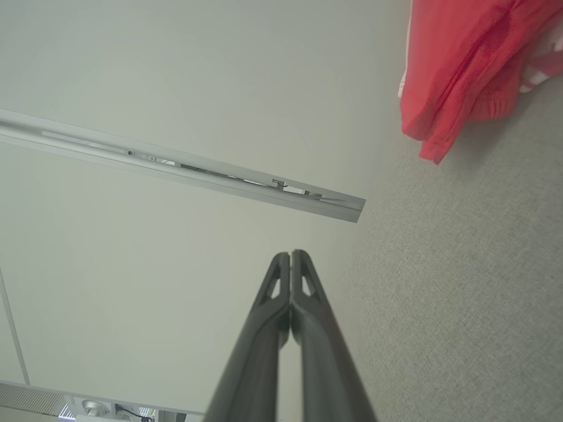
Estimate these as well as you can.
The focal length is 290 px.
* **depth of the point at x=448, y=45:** 238 millimetres
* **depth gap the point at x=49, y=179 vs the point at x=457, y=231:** 539 millimetres
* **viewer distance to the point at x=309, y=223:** 788 millimetres
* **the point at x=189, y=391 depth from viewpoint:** 977 millimetres
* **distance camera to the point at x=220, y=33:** 644 millimetres
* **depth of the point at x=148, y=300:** 860 millimetres
